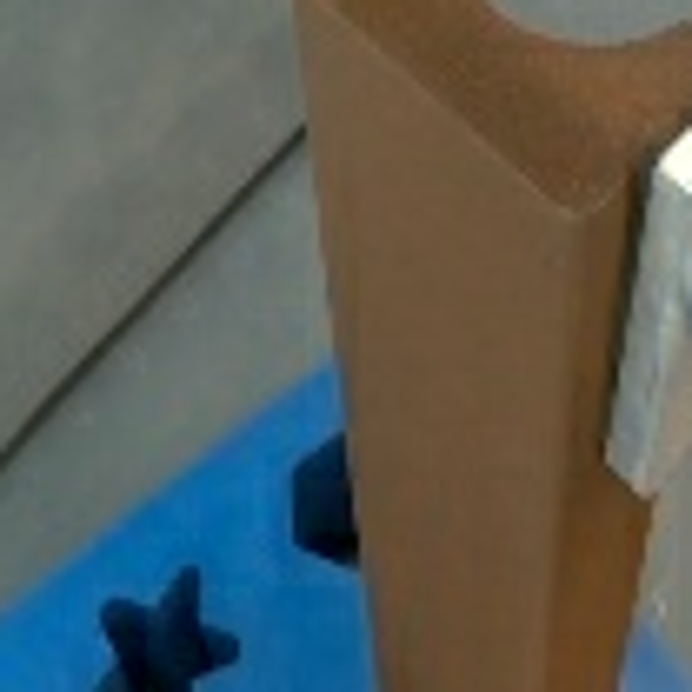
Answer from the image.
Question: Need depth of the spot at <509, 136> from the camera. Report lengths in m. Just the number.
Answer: 0.113

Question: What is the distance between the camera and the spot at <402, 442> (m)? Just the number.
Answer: 0.163

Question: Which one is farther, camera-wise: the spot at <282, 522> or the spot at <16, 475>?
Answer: spot at <16, 475>

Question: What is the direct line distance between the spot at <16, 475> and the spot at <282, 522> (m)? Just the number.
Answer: 0.138

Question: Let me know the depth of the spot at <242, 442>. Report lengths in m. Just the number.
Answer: 0.348

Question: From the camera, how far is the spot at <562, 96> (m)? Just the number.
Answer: 0.115

